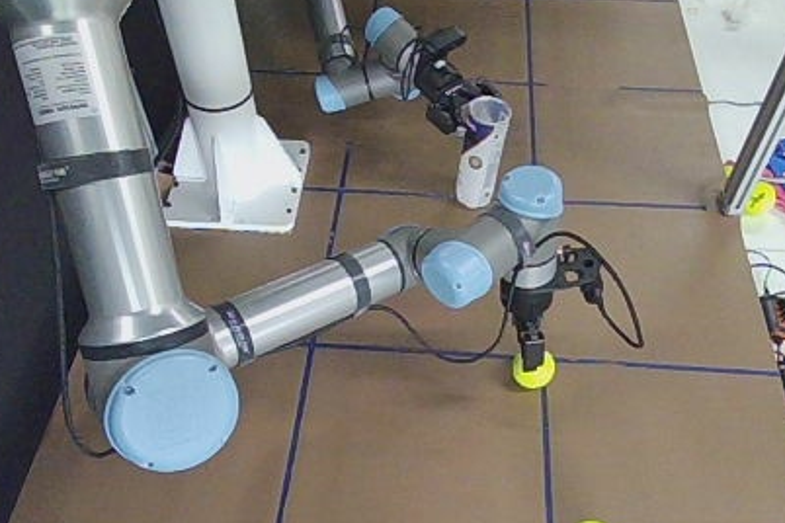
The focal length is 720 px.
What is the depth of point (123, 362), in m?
0.618
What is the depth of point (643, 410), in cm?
118.1
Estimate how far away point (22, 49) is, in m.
0.564
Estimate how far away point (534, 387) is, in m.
1.188
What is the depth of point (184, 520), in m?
1.070
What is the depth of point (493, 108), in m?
1.321
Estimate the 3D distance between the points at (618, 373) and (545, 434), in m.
0.179
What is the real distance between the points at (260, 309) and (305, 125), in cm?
91.9
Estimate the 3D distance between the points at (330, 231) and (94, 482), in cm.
63.3
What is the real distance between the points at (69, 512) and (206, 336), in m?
0.575
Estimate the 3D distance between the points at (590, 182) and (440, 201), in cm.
31.9
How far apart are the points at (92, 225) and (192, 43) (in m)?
0.703
